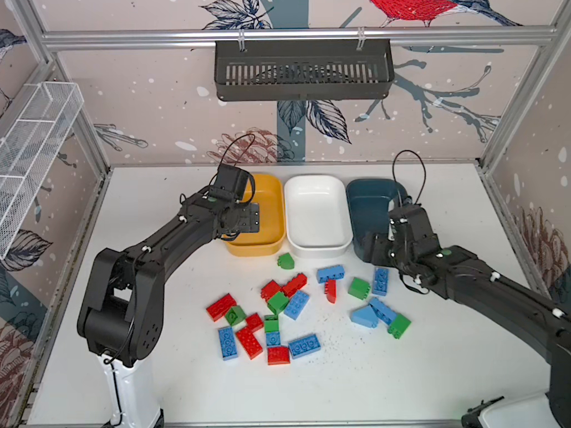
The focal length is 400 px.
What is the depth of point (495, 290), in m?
0.55
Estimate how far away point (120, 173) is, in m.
1.24
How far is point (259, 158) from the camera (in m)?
1.26
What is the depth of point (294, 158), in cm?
126.5
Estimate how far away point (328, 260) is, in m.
1.02
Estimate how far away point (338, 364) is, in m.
0.85
